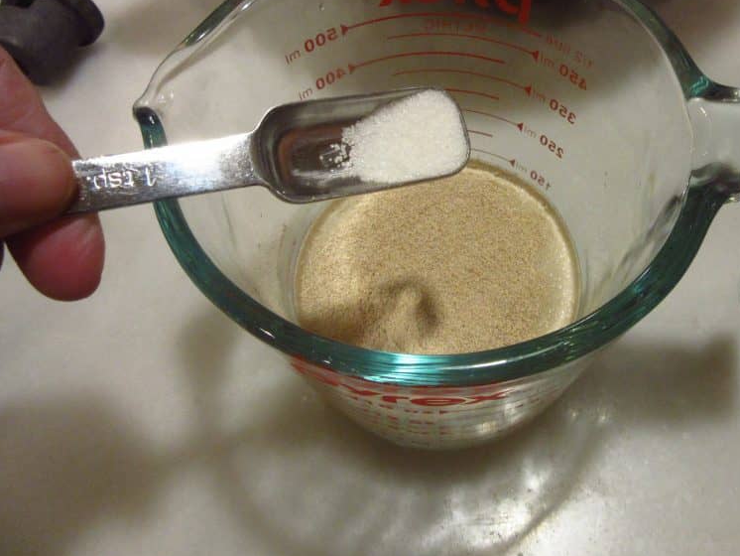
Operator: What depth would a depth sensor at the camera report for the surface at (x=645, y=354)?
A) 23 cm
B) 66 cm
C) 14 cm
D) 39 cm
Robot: A
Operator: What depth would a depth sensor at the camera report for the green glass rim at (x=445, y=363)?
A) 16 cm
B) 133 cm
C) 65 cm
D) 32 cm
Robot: A
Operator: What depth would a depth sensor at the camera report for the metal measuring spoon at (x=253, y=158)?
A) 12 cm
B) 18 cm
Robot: B
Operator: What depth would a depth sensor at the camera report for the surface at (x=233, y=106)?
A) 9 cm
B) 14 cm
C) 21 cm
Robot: C
